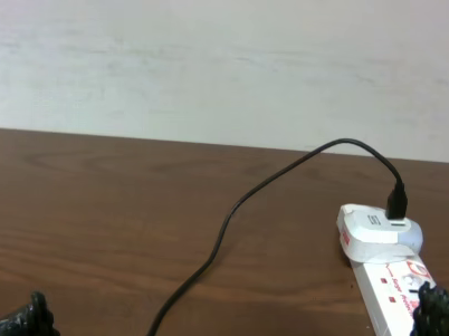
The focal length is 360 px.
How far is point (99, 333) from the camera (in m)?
0.287
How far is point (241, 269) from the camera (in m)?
0.357
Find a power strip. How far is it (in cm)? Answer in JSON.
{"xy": [381, 241], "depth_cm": 32.3}
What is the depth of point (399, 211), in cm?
34.0
